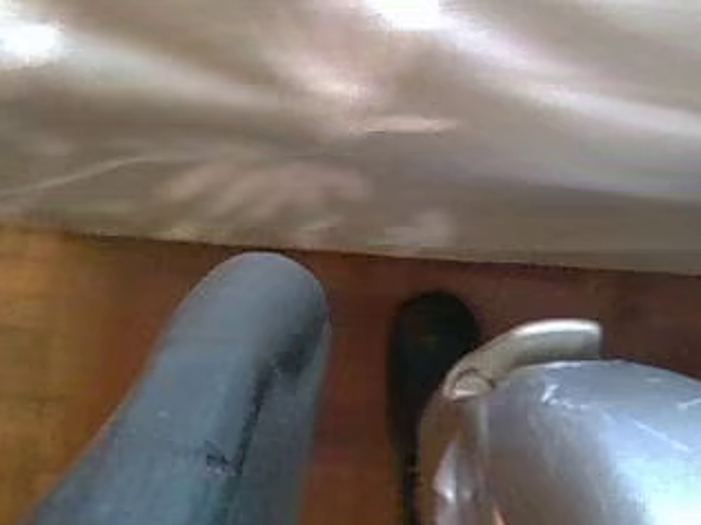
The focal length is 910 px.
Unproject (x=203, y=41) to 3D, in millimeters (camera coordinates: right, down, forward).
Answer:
(-42, -63, 266)

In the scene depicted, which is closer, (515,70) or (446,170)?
(515,70)

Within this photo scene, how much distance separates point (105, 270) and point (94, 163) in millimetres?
355

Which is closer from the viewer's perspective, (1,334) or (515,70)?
(515,70)

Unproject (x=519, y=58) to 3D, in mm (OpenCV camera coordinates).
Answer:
(48, -58, 254)

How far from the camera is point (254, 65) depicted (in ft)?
0.883

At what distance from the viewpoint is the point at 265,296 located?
9.0 cm

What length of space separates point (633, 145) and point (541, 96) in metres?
0.035

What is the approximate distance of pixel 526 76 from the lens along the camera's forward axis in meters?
0.258

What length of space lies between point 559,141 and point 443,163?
0.039m

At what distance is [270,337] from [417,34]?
18.7 centimetres

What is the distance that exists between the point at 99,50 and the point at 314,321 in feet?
0.665

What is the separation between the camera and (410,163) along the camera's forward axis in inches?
11.73

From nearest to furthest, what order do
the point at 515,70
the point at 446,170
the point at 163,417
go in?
the point at 163,417 < the point at 515,70 < the point at 446,170

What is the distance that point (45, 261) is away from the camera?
69.3cm

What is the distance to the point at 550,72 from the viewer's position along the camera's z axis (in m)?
0.256

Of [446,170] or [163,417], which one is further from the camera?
[446,170]

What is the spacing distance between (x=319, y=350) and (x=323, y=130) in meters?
0.195

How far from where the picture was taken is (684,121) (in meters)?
0.262

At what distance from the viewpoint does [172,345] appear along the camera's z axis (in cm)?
8.0

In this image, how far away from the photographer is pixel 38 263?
69.4 cm

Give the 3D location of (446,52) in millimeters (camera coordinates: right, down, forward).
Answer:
(27, -60, 256)

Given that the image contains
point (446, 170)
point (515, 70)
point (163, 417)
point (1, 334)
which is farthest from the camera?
point (1, 334)
